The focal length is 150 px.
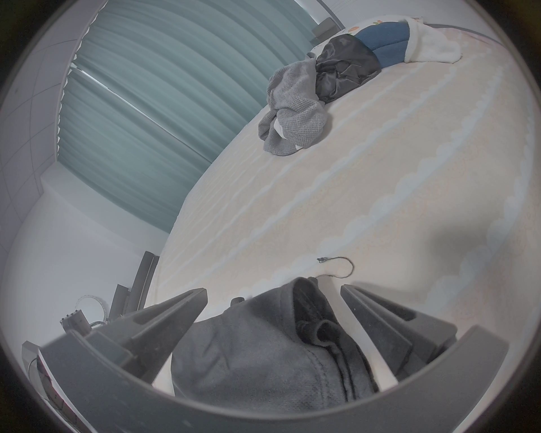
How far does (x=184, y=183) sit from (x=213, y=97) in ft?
3.40

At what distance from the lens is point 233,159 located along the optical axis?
58.1cm

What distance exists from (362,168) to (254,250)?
157mm

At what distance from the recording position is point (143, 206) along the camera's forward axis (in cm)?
175.1

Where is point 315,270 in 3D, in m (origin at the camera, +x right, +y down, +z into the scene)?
(0.039, 0.045, 0.118)

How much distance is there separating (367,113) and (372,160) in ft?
0.33

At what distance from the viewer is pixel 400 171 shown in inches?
3.87

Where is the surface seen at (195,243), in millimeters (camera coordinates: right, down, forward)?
(-209, 74, 384)

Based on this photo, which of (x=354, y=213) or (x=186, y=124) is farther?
(x=186, y=124)

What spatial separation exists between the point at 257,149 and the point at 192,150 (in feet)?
4.37

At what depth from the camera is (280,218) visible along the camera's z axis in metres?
0.18

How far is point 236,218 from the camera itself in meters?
0.27

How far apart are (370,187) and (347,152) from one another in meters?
0.06

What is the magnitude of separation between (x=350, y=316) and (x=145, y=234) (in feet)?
9.02

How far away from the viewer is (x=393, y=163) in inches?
4.19

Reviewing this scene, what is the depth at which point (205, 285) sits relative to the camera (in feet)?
0.78

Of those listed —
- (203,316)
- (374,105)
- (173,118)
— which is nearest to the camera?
(374,105)

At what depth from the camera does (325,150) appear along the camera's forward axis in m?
0.19

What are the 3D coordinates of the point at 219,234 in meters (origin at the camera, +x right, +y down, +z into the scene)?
(-0.107, 0.035, 0.296)

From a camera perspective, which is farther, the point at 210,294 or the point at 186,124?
the point at 186,124

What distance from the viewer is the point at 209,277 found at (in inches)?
9.43

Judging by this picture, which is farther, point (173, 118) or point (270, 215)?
point (173, 118)

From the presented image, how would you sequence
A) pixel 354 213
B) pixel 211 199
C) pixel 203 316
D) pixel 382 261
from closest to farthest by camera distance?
pixel 382 261 < pixel 354 213 < pixel 203 316 < pixel 211 199
